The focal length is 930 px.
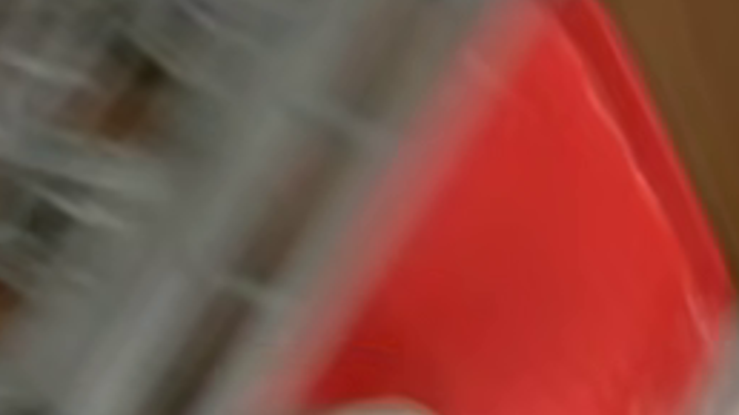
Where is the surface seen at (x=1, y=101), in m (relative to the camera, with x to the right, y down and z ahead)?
(-0.098, -0.028, 0.257)

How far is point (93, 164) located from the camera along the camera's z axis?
0.276m

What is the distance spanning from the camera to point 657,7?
0.451 meters

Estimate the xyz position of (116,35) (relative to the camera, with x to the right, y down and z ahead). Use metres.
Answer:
(-0.072, -0.048, 0.276)

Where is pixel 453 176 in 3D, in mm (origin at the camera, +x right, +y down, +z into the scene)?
(35, -12, 383)

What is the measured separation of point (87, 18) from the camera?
0.269 metres

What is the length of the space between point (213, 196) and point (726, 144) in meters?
0.334

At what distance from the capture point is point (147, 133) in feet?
0.940

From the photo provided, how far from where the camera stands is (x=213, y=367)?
321 mm

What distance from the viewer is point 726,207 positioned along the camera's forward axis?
21.11 inches

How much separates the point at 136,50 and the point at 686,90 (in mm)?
307

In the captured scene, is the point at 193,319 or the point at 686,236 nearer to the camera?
the point at 193,319

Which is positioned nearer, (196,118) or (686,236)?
(196,118)

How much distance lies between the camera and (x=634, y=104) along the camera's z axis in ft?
1.480

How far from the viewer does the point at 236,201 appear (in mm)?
305

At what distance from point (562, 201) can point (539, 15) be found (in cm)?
8.8

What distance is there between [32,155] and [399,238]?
0.152m

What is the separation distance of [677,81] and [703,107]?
0.106 feet

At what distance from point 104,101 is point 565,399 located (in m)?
0.293

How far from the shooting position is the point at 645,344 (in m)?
0.509
